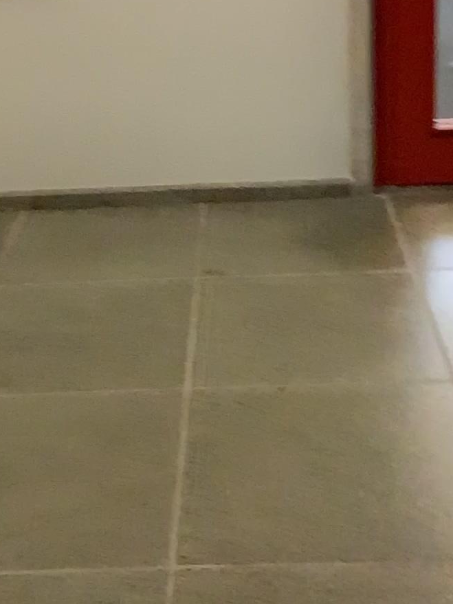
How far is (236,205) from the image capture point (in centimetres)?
399

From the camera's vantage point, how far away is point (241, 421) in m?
2.65

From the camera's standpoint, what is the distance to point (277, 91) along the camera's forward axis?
12.9ft

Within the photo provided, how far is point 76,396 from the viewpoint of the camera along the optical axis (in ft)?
9.19

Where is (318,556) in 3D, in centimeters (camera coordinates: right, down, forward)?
(18, 49, 220)

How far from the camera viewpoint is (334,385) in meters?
2.78

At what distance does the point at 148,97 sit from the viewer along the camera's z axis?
3.94 metres

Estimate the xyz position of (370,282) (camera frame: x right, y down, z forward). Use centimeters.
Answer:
(43, -6, 332)

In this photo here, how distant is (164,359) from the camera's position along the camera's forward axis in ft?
9.65

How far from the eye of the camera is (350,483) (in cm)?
242

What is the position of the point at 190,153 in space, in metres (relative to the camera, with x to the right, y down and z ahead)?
(-0.13, -0.55, 4.03)

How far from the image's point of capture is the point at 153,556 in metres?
2.23
